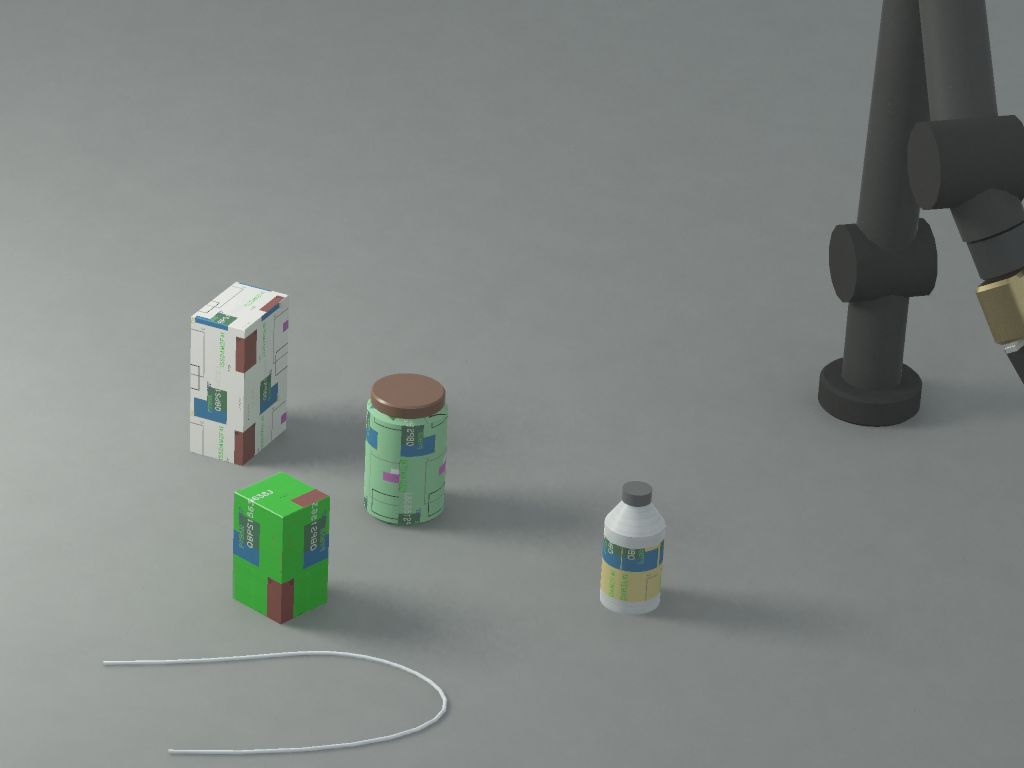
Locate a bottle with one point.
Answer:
(632, 553)

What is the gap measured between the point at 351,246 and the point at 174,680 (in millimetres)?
1002

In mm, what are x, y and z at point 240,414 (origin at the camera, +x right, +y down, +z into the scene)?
(-289, 32, 4158)

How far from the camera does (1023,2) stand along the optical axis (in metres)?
5.485

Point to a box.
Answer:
(280,547)

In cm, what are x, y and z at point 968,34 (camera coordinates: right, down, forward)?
(45.0, -34.4, 385.5)

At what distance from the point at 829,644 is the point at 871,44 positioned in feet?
5.218

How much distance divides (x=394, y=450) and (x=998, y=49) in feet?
5.230

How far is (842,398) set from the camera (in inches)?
170.33

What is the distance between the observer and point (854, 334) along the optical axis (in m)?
4.317

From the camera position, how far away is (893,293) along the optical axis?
4.279 meters

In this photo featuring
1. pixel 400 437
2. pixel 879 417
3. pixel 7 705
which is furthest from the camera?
pixel 879 417

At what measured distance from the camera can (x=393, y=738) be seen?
12.211 ft

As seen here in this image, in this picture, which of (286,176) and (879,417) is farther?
(286,176)

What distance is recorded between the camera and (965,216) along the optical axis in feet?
12.432

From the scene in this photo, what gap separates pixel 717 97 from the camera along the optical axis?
5.135 metres

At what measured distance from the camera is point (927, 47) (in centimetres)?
387.3

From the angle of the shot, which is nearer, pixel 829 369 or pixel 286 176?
pixel 829 369

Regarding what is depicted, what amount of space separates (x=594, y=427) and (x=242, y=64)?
107.5 centimetres
